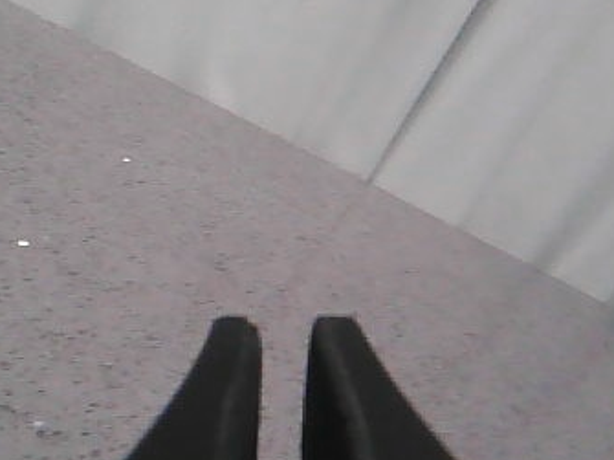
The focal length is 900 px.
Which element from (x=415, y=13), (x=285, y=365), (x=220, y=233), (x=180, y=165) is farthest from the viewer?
(x=415, y=13)

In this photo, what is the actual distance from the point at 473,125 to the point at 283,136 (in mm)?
151

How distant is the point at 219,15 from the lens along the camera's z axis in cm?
64.4

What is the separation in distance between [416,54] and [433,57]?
13 mm

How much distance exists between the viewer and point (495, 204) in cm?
78.2

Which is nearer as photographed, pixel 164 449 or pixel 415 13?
pixel 164 449

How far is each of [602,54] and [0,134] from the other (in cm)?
49.6

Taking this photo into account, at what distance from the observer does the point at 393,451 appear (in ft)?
0.280

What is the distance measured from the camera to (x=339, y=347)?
0.105 meters

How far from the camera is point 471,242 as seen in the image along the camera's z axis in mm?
740

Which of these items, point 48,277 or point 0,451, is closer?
point 0,451

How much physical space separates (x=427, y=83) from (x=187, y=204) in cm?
27.1

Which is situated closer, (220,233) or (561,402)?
(220,233)

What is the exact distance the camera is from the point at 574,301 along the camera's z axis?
2.516 feet

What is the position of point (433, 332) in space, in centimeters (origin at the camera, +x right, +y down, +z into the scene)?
(7.4, 5.9, 54.2)

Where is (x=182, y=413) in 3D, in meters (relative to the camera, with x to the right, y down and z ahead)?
(-0.012, 0.017, 0.090)

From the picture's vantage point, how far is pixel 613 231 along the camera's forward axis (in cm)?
78.0

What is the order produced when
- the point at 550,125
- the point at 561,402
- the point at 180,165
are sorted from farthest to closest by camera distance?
the point at 550,125, the point at 561,402, the point at 180,165

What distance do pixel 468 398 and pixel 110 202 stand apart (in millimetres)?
216

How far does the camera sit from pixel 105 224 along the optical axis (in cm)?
42.7

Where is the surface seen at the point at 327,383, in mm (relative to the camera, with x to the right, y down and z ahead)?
(2, 16, 98)

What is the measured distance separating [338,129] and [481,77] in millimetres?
116

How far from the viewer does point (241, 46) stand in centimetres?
65.3
